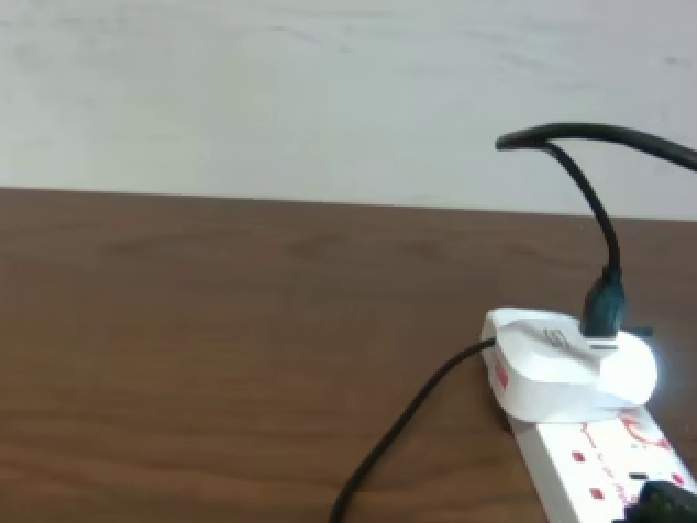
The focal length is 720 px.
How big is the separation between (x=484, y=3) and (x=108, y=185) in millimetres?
326

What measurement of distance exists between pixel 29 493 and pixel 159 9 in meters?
0.371

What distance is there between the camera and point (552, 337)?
0.369m

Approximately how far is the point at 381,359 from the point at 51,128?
33.9 cm

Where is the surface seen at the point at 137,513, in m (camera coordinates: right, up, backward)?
(-0.092, -0.110, -0.296)

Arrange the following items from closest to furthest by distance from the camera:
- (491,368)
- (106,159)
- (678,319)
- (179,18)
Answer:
(491,368)
(678,319)
(179,18)
(106,159)

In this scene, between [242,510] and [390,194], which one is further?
[390,194]

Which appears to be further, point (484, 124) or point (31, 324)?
point (484, 124)

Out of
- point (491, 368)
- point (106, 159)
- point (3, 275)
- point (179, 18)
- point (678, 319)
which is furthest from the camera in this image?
point (106, 159)

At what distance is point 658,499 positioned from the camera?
90mm

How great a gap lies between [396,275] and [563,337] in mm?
161

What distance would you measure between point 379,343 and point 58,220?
0.279 metres

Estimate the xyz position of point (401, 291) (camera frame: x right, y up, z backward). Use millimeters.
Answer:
(34, -20, -491)

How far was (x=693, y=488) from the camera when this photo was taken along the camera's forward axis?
1.048ft

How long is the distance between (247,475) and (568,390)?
0.154 m

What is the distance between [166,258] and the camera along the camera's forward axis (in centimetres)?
50.2

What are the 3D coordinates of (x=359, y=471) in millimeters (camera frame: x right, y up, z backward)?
(5, -98, -332)

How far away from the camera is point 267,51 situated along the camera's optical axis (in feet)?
1.803

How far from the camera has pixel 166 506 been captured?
301 millimetres

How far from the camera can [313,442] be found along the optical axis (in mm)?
350

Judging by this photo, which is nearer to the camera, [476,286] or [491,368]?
[491,368]

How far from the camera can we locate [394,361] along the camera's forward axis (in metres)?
0.417

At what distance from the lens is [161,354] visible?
0.399 m
